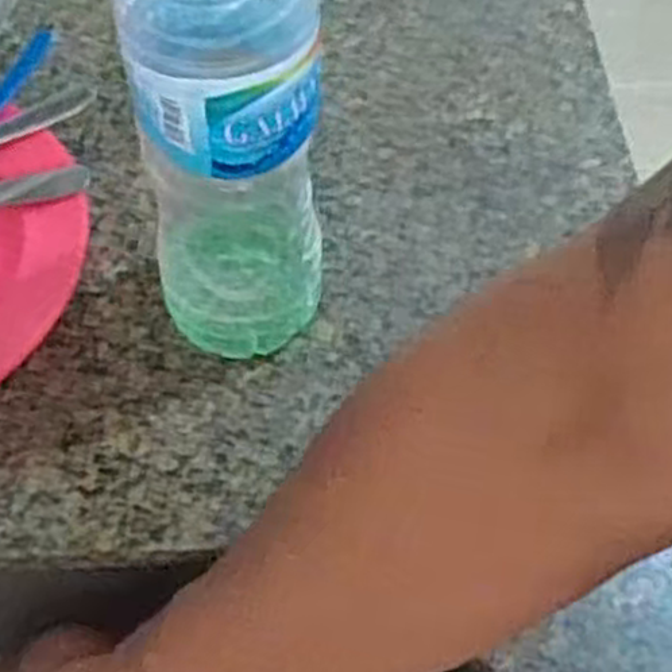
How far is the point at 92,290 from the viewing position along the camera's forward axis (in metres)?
0.524

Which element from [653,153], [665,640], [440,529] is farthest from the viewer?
[653,153]

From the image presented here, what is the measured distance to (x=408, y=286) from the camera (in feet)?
1.744

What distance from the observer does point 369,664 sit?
40.1cm

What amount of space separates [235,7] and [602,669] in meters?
0.296

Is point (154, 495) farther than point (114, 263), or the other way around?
point (114, 263)

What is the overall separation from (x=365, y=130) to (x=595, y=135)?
0.132 meters

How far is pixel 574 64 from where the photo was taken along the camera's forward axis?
623 mm

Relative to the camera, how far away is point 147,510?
46.4 centimetres

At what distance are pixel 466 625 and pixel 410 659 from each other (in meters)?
0.031

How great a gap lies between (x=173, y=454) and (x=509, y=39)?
0.334 m

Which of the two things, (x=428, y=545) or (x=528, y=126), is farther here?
(x=528, y=126)

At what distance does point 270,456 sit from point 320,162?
0.586 feet

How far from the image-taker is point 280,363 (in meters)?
0.507

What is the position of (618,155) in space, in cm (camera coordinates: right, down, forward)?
(15.9, -10.2, 58.4)

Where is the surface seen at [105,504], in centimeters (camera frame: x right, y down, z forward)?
(-10.0, 7.2, 46.5)

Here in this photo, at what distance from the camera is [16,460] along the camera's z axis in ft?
1.553

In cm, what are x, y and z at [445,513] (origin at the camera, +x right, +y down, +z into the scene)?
(3.6, 5.7, 35.0)

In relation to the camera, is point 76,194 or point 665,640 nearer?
point 665,640

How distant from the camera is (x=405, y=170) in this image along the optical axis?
575mm

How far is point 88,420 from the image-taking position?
1.593 ft

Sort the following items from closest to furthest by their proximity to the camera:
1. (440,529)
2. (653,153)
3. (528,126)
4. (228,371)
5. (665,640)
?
(440,529), (665,640), (228,371), (528,126), (653,153)

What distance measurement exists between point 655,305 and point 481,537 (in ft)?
0.358
